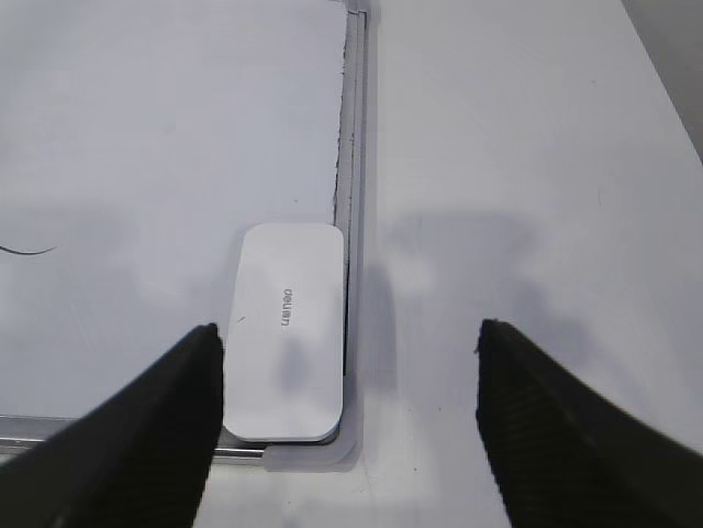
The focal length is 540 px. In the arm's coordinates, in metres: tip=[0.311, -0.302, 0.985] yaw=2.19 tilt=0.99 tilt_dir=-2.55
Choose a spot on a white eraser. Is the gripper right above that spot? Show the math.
White eraser: at (287, 331)
Spot straight below the gripper: (324, 490)
Error right in the picture ~ -0.022 m
Error up in the picture ~ 0.071 m
Picture right, in the arm's axes = (cos(yaw), sin(yaw)) = (cos(2.19), sin(2.19)) = (-0.580, 0.814)
Picture up, in the arm's axes = (-sin(yaw), cos(yaw)) = (-0.814, -0.580)
Move = error right * picture right + error up * picture up = -0.022 * (-0.580, 0.814) + 0.071 * (-0.814, -0.580) = (-0.045, -0.059) m
New position = tip + move = (0.311, -0.302) + (-0.045, -0.059) = (0.266, -0.361) m
Length of the move = sqrt((-0.045)**2 + (-0.059)**2) = 0.074 m
Lined up (within 0.02 m)? 0.074 >= 0.02, so no
